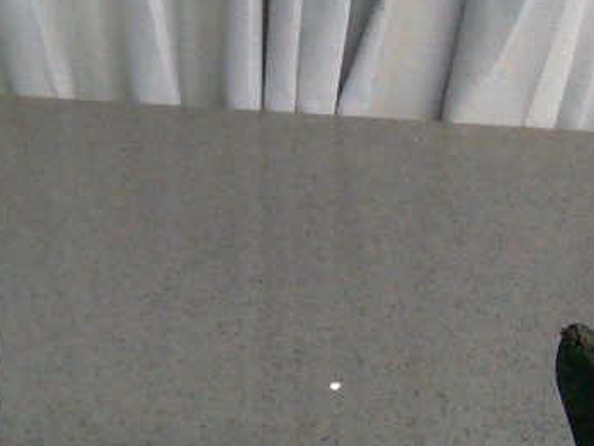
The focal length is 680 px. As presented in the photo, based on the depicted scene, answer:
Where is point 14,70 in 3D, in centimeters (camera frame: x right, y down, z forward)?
(-30.4, -16.4, 69.6)

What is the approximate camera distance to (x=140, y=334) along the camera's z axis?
418 mm

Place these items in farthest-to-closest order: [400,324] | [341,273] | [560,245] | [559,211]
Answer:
[559,211] → [560,245] → [341,273] → [400,324]

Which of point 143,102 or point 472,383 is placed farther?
point 143,102

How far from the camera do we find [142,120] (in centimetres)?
66.7

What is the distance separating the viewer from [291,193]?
559mm

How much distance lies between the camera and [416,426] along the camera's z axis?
1.218 ft

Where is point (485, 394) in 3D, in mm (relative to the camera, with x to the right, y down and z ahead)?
(103, 94, 391)

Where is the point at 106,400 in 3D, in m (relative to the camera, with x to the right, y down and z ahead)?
(-0.107, 0.099, 0.374)

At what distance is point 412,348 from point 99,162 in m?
0.330

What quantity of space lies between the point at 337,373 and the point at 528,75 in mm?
349

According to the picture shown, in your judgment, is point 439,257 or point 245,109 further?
point 245,109

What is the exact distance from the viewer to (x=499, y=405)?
0.385 meters

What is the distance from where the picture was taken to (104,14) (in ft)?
2.148

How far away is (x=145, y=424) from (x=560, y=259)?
30.5 centimetres

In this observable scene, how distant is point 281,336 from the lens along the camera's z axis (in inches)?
16.62

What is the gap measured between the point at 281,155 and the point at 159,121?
0.461ft

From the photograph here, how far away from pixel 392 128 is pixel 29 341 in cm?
39.1

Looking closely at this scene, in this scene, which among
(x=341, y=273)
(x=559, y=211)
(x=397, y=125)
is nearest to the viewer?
(x=341, y=273)

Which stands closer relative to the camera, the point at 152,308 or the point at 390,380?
the point at 390,380

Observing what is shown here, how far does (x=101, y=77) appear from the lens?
70.0 centimetres

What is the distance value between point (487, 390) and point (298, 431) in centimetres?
11.0

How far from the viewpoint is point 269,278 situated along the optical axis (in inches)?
18.44
